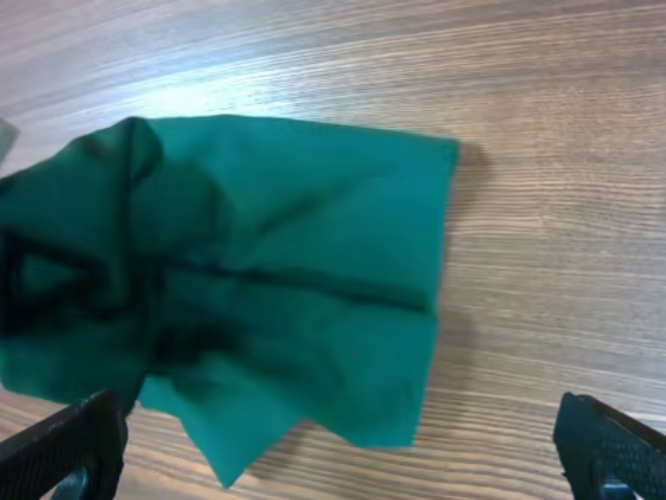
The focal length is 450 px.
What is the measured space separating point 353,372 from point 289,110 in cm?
22.3

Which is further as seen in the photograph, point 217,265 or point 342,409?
point 217,265

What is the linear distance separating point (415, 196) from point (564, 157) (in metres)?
0.105

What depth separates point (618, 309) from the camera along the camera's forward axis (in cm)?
29.4

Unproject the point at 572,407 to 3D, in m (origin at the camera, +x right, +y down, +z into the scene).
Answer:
(0.048, 0.032, 0.088)

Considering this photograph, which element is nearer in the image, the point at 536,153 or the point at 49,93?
the point at 536,153

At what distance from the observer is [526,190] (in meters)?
0.311

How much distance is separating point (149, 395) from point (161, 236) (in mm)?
152

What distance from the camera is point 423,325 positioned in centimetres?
34.3

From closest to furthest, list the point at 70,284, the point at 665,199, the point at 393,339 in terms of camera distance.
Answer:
1. the point at 665,199
2. the point at 70,284
3. the point at 393,339

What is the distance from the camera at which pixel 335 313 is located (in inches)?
14.55

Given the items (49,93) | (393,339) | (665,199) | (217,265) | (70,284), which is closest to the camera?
(665,199)

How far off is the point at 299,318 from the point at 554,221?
212mm

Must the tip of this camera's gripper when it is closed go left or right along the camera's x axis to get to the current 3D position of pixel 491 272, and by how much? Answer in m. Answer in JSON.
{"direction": "right", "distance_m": 0.113}

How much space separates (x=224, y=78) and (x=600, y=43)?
296 millimetres

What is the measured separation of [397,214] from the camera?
0.344 m

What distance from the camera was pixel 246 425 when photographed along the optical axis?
39.5 centimetres

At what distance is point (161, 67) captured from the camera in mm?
428

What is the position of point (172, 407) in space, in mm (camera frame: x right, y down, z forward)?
(-147, 145, 419)

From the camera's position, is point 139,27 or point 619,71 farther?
point 139,27

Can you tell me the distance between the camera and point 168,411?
423mm

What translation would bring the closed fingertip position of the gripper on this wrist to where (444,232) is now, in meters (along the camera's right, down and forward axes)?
(0.080, -0.048, 0.240)

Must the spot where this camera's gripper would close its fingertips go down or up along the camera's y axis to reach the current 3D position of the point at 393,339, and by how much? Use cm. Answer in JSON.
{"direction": "down", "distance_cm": 3.6}

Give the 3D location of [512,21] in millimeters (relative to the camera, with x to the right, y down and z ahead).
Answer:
(126, -160, 308)

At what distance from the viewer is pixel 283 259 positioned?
382mm

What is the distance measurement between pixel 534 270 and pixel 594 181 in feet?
0.234

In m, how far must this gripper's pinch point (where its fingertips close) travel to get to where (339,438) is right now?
0.311
